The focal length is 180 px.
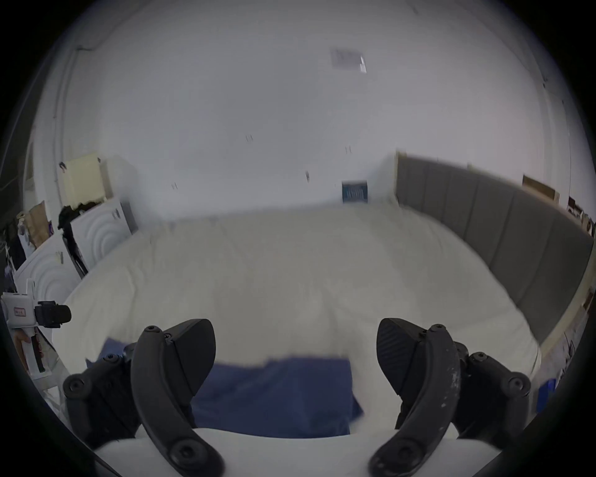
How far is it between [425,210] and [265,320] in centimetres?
83.4

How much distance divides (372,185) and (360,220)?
1.485 ft

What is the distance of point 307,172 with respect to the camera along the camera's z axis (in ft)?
3.46

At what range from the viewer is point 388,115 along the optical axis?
2.822 ft

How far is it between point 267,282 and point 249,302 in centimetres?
8.3

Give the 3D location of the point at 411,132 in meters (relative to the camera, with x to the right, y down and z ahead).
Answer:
(0.776, -0.731, 0.900)

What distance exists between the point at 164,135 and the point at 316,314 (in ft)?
4.75

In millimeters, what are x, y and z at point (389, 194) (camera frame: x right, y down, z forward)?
(620, -301, 1073)

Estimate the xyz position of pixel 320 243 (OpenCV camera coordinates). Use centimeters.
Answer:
(8.4, 1.6, 64.7)

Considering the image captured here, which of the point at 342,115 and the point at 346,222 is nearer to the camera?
the point at 346,222

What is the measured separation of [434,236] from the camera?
55.8 cm

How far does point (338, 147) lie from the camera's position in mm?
980

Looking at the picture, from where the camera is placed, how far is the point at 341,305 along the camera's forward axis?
15.41 inches

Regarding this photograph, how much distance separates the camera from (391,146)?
959 mm

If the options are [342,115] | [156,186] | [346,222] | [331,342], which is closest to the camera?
[331,342]

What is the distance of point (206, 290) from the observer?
0.47 metres

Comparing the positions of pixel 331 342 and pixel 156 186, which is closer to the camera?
pixel 331 342

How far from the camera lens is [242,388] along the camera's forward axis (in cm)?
23.4

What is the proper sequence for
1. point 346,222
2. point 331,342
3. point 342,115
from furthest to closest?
point 342,115 > point 346,222 > point 331,342

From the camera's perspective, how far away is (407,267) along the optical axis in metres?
0.46

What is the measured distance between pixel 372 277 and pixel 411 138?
1086mm

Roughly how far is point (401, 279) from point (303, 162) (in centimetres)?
87.7

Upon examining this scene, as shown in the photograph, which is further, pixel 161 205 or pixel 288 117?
pixel 161 205
